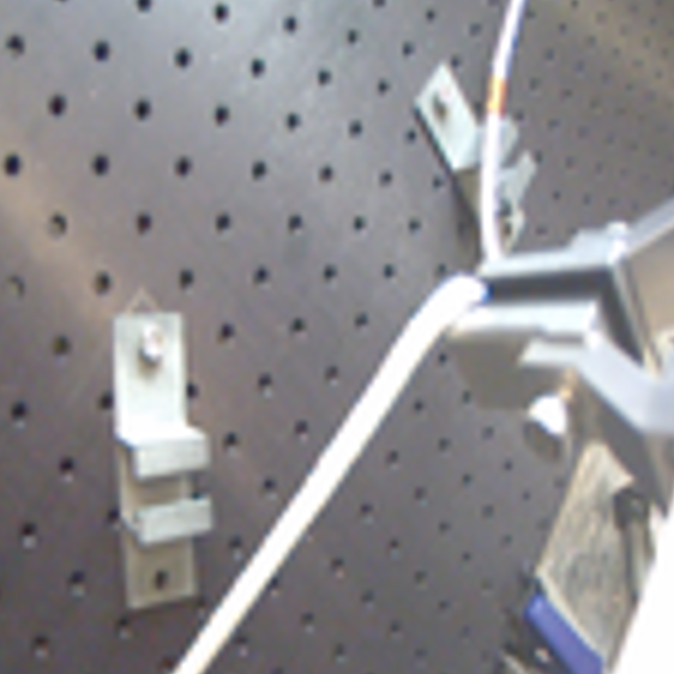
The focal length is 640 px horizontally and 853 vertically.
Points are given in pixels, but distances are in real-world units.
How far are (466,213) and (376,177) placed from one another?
0.062 m

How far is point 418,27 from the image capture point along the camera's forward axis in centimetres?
31.7

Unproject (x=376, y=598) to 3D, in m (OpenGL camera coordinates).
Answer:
(0.020, -0.099, -0.308)

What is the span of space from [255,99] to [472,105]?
134mm

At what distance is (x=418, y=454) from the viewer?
321mm

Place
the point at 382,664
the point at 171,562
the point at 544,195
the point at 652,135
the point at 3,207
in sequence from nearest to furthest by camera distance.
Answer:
the point at 3,207 < the point at 171,562 < the point at 382,664 < the point at 544,195 < the point at 652,135

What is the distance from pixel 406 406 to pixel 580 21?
0.251m

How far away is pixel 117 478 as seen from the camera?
0.771 feet

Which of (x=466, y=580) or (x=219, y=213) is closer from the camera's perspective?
(x=219, y=213)

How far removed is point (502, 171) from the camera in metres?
0.331

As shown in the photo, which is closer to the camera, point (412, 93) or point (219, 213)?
point (219, 213)

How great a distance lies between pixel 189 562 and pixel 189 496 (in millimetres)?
21

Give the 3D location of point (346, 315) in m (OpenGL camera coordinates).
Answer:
(0.004, 0.007, -0.295)

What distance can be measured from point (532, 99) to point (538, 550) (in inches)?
8.40

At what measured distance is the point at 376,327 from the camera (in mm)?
305

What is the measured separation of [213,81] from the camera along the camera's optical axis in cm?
25.5

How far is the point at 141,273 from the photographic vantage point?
24.0 centimetres

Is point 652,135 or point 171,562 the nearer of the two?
point 171,562

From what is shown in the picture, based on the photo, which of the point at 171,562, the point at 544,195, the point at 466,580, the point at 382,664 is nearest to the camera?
the point at 171,562

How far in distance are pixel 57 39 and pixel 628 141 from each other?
0.396 m

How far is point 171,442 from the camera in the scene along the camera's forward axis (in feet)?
0.722

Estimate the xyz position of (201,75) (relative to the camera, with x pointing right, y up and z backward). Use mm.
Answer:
(-57, 82, -252)

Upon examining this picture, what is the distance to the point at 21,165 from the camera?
21.6 centimetres
